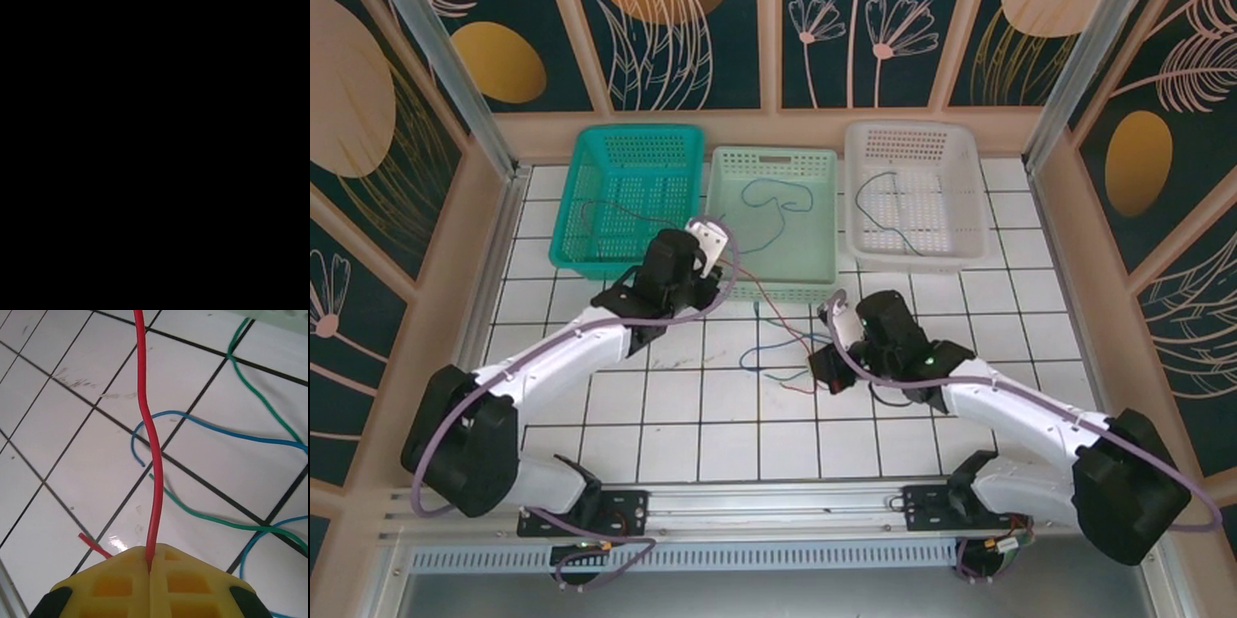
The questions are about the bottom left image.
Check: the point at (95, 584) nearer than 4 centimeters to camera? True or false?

false

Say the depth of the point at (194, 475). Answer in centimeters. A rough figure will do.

20 centimeters

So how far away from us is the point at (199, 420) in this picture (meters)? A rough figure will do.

0.21 meters

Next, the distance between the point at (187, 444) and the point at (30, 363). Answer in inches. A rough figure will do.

11 inches

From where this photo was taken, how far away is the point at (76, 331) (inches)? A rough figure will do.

13 inches

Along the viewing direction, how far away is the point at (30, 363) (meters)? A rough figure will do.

0.35 meters

